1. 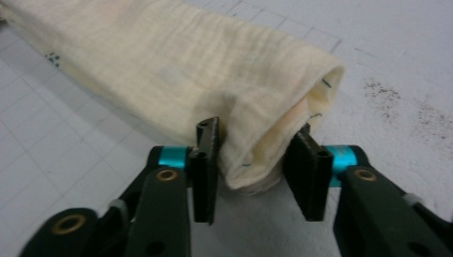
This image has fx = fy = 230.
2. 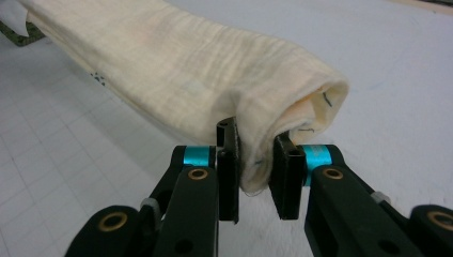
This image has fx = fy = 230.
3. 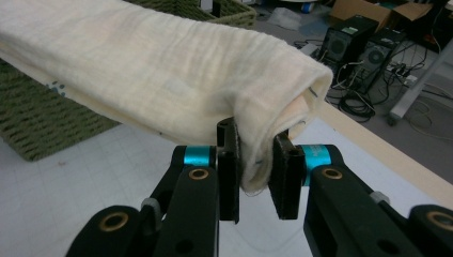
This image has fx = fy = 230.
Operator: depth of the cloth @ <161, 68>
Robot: roughly 5.4 in
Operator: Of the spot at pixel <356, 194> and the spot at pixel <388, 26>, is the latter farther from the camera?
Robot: yes
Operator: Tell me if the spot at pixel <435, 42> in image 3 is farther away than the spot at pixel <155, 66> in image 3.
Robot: yes
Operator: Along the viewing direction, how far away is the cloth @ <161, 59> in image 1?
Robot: roughly 5.0 in
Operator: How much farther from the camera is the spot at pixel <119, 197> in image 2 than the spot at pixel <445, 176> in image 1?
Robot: 2.8 in
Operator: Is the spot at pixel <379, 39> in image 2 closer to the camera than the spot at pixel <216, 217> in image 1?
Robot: no
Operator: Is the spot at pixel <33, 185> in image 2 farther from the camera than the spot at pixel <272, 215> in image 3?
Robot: no
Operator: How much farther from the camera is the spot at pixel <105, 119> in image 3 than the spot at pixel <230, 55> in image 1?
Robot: 8.3 in
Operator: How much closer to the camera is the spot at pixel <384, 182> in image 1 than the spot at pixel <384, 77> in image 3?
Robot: 66.5 in
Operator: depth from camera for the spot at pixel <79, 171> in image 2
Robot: roughly 7.3 in
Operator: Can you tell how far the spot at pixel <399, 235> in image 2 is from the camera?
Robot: roughly 1.8 in
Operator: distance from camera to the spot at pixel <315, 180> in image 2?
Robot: roughly 2.6 in
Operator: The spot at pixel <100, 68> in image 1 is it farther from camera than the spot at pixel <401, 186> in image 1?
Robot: yes
